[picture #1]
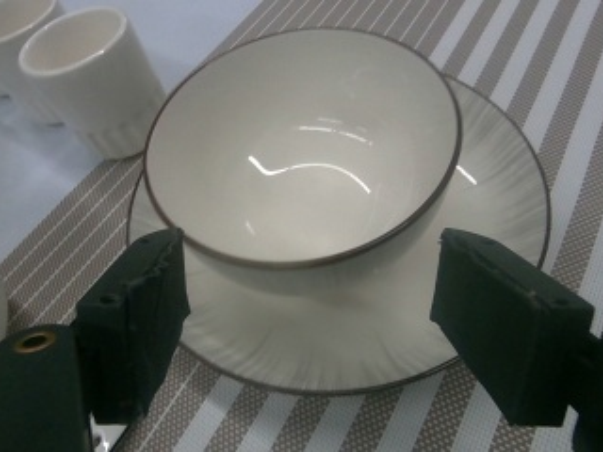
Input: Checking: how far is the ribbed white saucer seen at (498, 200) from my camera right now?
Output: ~188 millimeters
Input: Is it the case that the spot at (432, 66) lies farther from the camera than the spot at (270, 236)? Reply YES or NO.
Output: NO
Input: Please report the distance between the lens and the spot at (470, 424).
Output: ~156 millimeters
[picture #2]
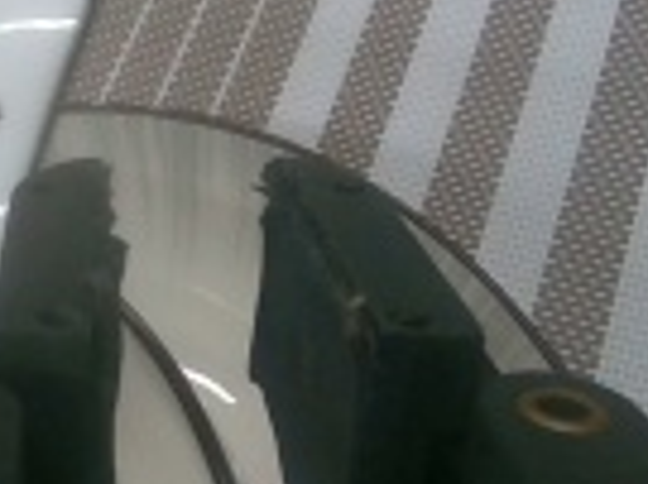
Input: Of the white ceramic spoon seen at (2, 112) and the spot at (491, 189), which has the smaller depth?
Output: The white ceramic spoon seen at (2, 112)
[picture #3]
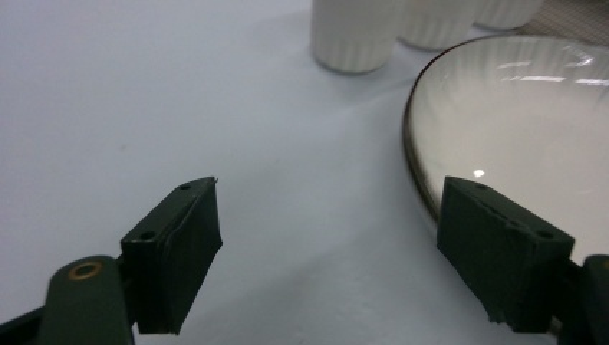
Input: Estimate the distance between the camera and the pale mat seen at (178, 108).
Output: ~199 millimeters
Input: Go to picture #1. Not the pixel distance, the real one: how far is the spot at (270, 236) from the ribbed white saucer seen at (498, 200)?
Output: ~103 millimeters
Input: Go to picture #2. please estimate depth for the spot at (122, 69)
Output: ~222 millimeters
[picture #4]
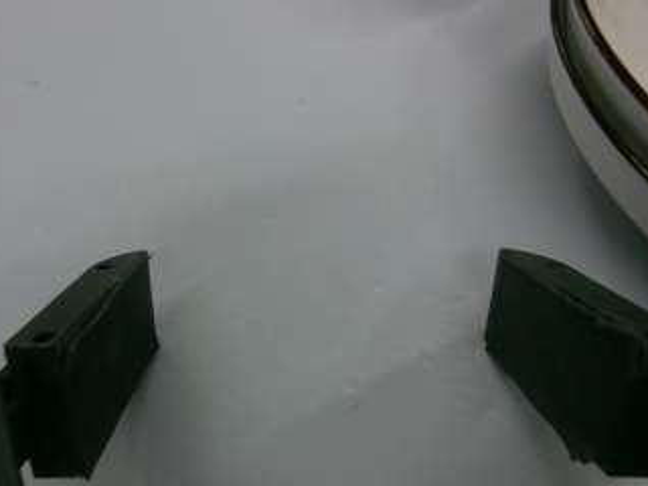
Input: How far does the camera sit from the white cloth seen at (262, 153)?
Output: ~130 millimeters
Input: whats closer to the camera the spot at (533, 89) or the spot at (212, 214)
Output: The spot at (212, 214)
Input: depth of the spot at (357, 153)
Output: ~132 millimeters
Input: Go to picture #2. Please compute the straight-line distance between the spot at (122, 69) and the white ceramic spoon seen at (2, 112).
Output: ~111 millimeters
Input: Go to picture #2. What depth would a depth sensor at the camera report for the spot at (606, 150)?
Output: ~198 millimeters
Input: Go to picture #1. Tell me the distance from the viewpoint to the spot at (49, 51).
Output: ~226 millimeters
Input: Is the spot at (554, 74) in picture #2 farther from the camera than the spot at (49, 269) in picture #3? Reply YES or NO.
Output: YES
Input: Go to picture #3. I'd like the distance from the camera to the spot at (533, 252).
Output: ~64 millimeters
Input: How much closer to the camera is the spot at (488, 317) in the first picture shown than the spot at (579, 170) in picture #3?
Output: 93 millimeters
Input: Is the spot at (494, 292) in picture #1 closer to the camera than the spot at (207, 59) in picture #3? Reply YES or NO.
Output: YES
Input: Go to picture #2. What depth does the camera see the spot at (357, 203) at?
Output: ~97 millimeters
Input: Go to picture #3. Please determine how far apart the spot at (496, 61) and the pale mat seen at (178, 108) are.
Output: ~198 millimeters
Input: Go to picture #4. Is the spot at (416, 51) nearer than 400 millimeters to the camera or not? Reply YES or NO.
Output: YES
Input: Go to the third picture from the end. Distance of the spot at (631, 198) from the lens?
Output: ~193 millimeters
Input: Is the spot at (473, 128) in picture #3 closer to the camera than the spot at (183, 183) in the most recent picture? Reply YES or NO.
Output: NO
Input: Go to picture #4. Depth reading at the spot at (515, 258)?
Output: ~85 millimeters
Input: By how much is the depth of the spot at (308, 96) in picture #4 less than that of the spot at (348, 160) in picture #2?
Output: 62 millimeters
